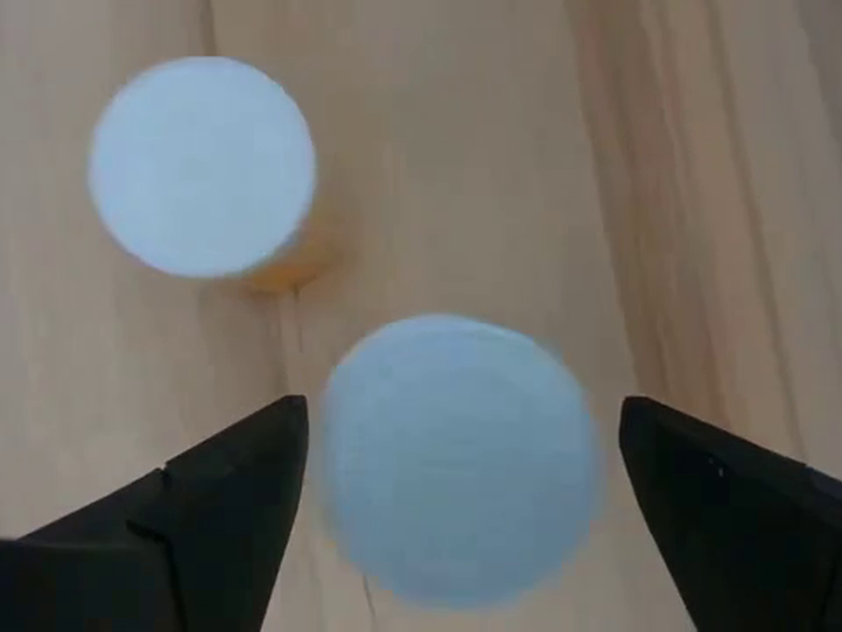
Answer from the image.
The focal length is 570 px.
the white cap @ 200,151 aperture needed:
0.045 metres
